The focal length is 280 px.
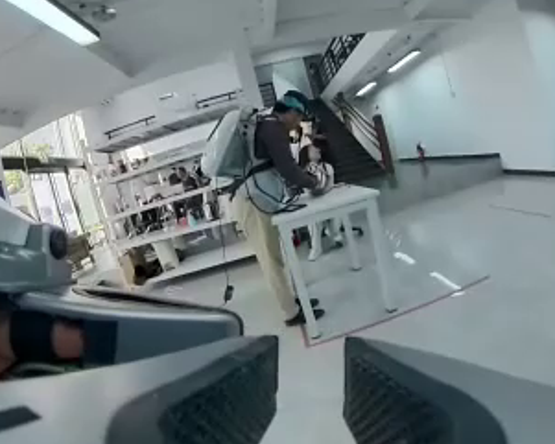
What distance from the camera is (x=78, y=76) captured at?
277.4 centimetres

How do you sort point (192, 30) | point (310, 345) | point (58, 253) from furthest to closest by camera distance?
point (192, 30) > point (310, 345) > point (58, 253)

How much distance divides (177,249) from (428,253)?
3.094 metres

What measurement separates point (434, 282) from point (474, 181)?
3.022 m

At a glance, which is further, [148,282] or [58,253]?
[148,282]

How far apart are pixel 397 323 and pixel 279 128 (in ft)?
4.310

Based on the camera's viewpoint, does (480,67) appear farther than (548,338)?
Yes

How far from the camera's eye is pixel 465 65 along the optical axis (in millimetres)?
3603

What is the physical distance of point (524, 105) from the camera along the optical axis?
2.809 m

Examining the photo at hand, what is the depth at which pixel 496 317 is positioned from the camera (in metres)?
1.150

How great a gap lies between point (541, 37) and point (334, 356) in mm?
4671

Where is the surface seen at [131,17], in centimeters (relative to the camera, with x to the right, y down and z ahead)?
(-150.7, -197.5, 221.9)

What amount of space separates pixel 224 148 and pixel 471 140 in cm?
469.7

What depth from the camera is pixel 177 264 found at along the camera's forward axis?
3411 mm

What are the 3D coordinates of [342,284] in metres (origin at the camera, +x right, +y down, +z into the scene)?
(0.504, 0.504, 2.139)

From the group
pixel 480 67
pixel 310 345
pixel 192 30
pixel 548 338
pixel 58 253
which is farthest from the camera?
pixel 480 67

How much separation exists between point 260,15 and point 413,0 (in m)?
2.098

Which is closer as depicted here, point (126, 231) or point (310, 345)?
point (310, 345)

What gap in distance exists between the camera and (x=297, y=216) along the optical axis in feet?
4.789

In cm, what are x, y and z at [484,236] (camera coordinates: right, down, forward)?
(179.2, 15.6, 203.1)

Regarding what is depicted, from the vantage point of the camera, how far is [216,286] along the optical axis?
2882mm

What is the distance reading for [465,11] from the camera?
9.809 feet

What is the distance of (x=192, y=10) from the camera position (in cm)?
242.4
